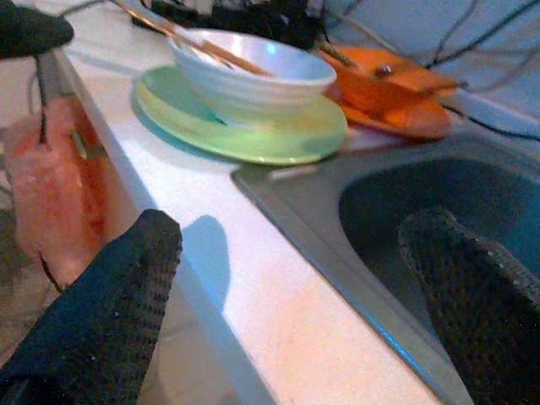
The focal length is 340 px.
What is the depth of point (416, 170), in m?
0.381
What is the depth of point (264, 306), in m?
0.172
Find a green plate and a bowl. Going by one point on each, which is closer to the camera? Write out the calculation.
Green plate: pixel (305, 137), depth ~ 32.5 cm
Bowl: pixel (245, 99), depth ~ 27.9 cm
Depths: 27.9 < 32.5
Closer to the camera: bowl
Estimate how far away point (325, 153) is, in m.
0.302
